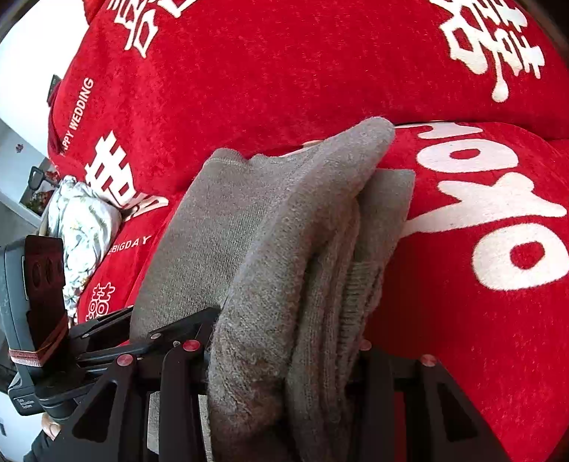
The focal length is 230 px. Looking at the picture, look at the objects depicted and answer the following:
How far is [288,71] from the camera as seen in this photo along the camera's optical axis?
8.83 inches

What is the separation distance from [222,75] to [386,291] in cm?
31.3

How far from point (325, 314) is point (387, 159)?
0.23 metres

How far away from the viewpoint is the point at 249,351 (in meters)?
0.07

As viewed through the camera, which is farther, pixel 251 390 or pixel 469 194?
pixel 469 194

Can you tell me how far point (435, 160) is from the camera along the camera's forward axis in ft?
0.68

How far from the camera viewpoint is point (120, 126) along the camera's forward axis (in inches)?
15.70

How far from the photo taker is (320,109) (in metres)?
0.26

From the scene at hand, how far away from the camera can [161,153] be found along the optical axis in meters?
0.37

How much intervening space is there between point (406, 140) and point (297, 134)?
152 millimetres

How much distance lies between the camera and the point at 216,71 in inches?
9.66

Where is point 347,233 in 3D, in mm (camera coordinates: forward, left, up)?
(95, -27, -1)

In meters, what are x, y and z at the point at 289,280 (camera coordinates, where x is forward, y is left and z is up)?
(0.080, -0.002, -0.017)

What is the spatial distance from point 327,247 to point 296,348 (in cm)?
4.1

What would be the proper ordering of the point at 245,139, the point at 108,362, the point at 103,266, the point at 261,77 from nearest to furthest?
1. the point at 108,362
2. the point at 261,77
3. the point at 245,139
4. the point at 103,266

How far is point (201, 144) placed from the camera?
338 mm

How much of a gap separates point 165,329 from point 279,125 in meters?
0.28

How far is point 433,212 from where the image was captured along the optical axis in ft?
0.57

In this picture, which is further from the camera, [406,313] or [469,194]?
[469,194]

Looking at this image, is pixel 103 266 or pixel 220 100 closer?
pixel 220 100

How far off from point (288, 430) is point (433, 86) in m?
0.32

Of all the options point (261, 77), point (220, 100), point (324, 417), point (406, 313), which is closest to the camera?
point (324, 417)

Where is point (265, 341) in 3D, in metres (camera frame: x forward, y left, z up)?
(0.070, 0.006, -0.037)
